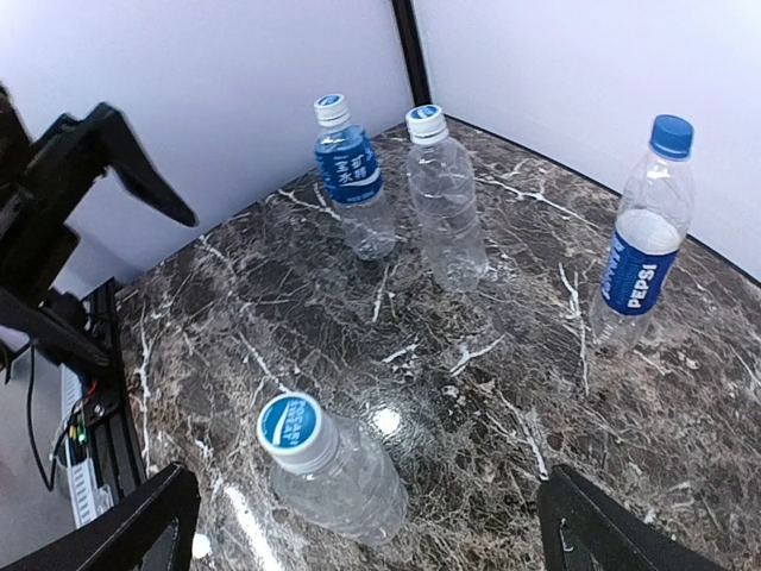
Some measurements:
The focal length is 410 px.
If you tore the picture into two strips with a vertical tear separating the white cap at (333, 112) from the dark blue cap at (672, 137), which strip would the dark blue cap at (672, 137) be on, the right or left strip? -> right
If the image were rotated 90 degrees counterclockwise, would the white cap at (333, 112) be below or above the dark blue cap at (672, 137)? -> below
